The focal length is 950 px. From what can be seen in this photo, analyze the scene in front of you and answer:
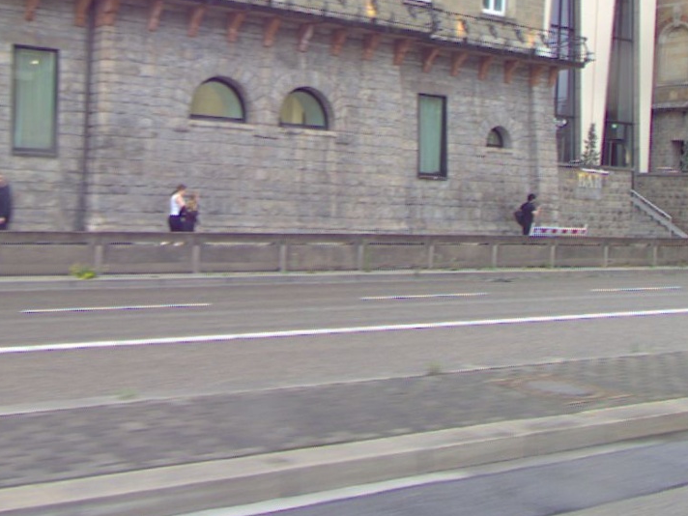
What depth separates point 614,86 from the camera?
45.9 meters

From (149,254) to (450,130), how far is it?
42.5 feet

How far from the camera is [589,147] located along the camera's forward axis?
115ft

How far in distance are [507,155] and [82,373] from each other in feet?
78.3

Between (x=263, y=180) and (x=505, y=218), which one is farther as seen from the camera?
(x=505, y=218)

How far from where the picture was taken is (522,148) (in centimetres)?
3056

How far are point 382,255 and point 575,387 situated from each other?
47.2 ft

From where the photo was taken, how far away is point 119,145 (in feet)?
68.6

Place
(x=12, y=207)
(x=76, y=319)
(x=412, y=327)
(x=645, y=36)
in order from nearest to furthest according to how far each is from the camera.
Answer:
(x=76, y=319) → (x=412, y=327) → (x=12, y=207) → (x=645, y=36)

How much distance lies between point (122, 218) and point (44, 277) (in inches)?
197

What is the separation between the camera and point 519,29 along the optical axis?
3048 centimetres

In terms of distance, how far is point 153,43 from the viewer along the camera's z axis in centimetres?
2144

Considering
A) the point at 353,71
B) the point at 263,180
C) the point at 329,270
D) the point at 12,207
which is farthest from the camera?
the point at 353,71

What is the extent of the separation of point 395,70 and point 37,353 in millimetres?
19763

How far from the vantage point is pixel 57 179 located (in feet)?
67.4

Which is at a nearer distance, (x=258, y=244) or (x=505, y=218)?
(x=258, y=244)

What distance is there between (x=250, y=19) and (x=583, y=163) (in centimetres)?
1449

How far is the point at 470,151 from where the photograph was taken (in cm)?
2903

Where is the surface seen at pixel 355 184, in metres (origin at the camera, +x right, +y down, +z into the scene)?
(0.22, -1.88, 25.43)

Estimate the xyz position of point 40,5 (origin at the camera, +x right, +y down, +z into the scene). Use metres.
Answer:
(-6.73, -5.39, 20.14)

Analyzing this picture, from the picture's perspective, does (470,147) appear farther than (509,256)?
Yes

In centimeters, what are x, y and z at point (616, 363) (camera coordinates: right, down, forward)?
(226, 86, 868)

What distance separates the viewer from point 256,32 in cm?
2329
